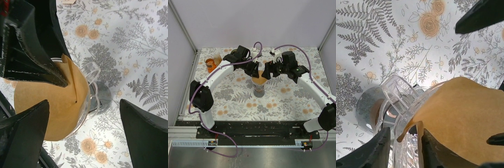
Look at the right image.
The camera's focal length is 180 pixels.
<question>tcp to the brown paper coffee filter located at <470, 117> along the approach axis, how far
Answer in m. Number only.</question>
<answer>0.012</answer>
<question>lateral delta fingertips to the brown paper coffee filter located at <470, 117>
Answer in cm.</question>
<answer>5.6 to the right</answer>
